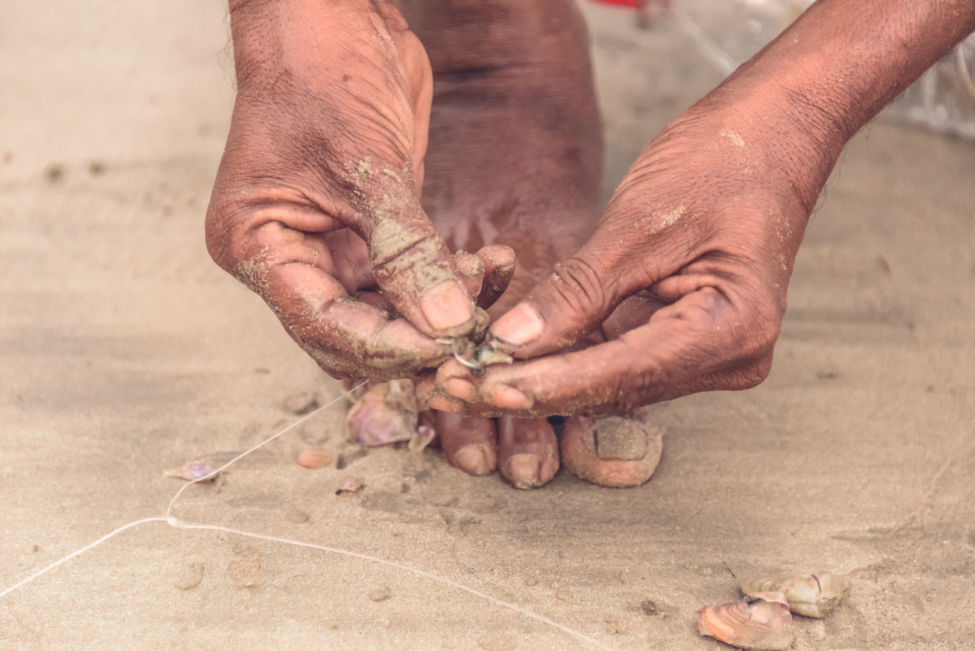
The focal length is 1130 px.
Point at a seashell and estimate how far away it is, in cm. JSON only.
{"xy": [804, 591], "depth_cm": 31.5}
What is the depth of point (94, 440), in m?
0.367
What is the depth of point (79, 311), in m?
0.424
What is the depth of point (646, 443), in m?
0.360
